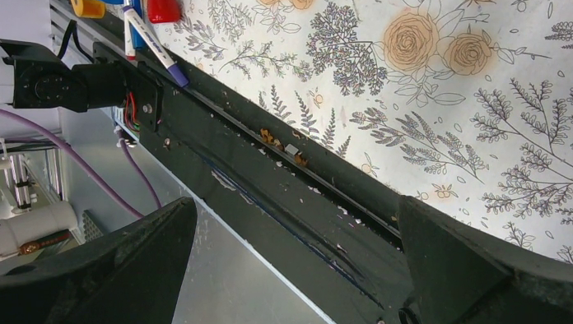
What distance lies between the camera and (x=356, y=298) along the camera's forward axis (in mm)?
330

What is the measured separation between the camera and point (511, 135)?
8.57 inches

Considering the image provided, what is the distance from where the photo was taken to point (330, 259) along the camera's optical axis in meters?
0.344

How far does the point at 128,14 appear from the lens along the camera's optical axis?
0.460 m

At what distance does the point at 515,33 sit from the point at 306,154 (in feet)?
0.668

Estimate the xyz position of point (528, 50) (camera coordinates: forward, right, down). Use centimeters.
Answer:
(20.2, 14.2, -6.6)

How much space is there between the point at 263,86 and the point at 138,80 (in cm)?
23.6

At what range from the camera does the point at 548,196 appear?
0.211 metres

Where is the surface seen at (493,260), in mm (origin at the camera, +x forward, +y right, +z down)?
(77, 46, 22)

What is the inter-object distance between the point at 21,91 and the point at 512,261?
496mm

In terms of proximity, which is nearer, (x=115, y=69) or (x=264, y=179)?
(x=264, y=179)

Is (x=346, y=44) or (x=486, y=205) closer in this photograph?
(x=486, y=205)

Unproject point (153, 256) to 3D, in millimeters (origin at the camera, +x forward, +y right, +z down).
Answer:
(107, -40, 28)

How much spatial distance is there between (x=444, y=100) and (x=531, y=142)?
5.9 centimetres

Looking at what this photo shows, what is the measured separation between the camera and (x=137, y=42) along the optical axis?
48.5 cm

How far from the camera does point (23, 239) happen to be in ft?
2.618

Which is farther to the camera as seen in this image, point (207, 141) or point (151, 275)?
point (207, 141)

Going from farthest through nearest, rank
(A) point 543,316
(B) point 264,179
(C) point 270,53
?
(B) point 264,179 > (C) point 270,53 > (A) point 543,316

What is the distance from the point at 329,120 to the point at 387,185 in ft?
0.245

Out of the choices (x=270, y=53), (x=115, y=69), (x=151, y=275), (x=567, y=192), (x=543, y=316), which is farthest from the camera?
(x=115, y=69)

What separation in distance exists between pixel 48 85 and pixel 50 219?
548 mm

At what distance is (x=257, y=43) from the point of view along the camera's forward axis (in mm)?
347

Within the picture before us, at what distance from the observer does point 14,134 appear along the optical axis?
0.756 meters
